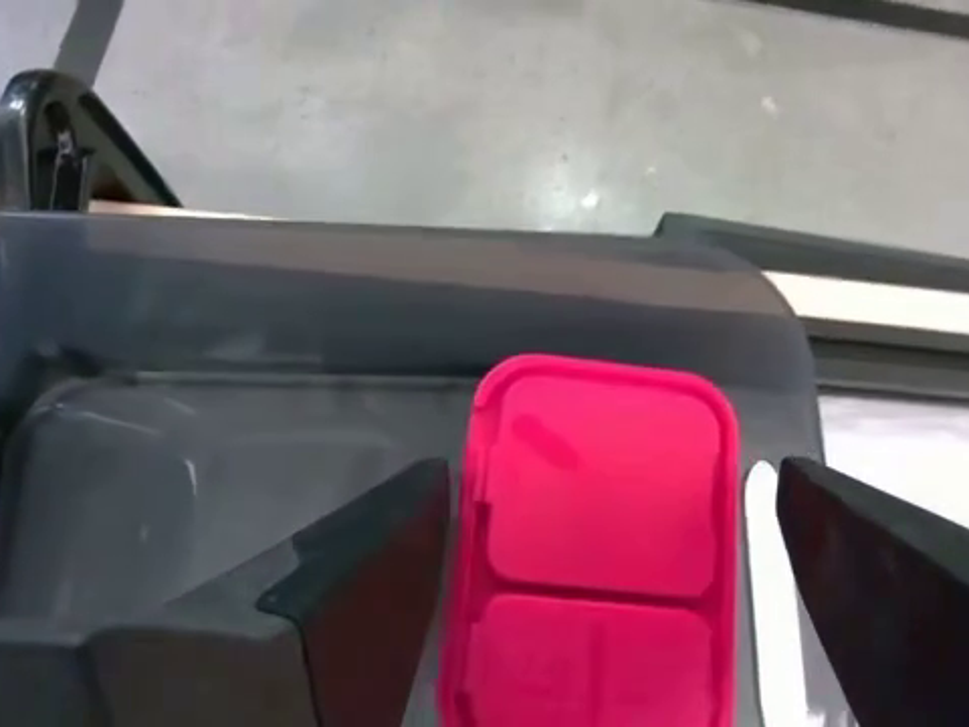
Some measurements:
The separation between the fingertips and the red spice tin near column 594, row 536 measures 0.012 m.
